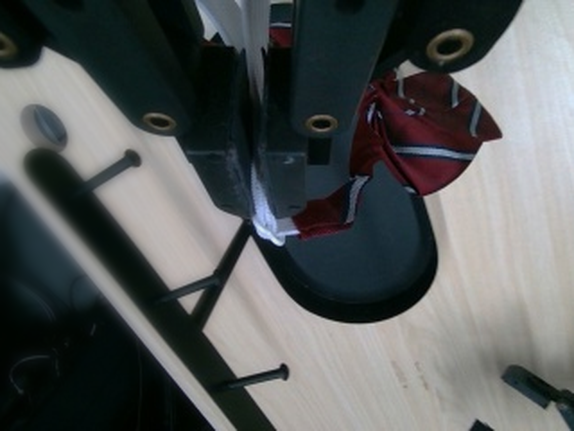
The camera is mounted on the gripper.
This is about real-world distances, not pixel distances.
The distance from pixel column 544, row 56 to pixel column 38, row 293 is 1.89 meters.
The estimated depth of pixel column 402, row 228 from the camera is 0.36 meters.
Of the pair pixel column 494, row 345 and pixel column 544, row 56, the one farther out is pixel column 494, row 345.
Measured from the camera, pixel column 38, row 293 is 1.65 meters away.
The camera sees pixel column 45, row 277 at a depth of 1.61 meters.
